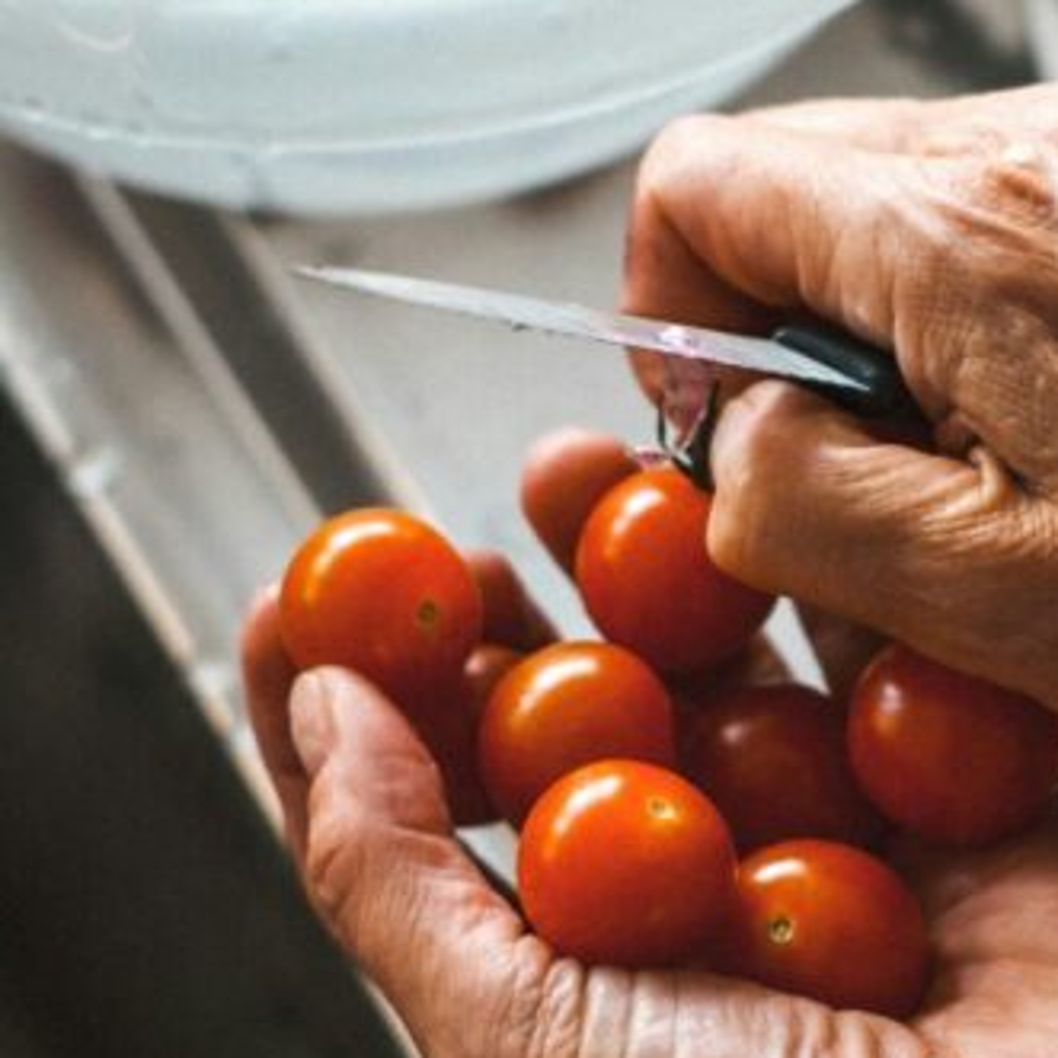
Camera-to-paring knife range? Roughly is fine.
About 53 cm.
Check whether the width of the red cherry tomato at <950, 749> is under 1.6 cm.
Nope.
